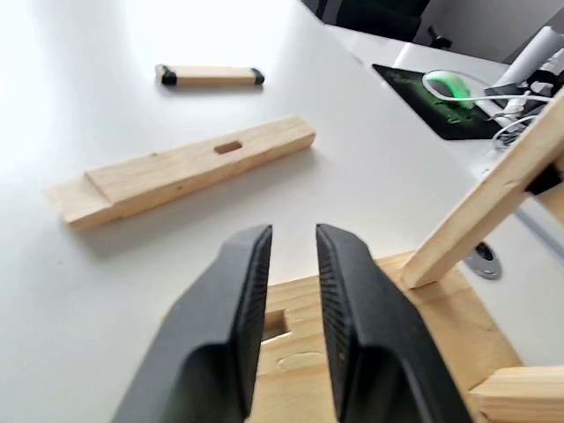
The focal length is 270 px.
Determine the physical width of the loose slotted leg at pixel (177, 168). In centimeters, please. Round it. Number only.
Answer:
4
